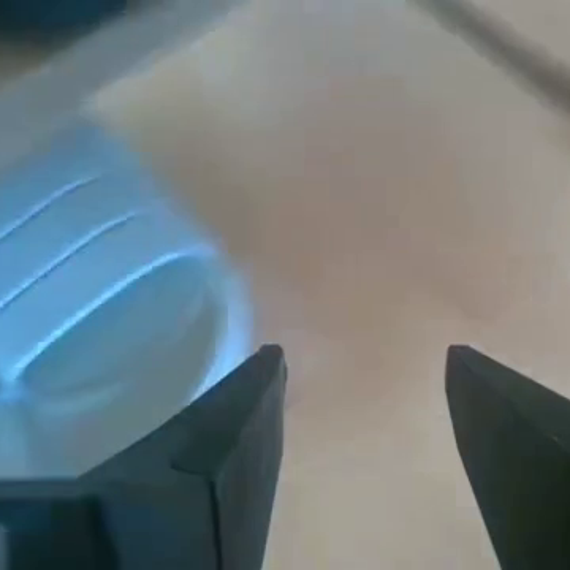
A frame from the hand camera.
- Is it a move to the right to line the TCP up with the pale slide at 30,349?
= no
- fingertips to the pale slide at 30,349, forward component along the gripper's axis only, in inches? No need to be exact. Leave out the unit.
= 3
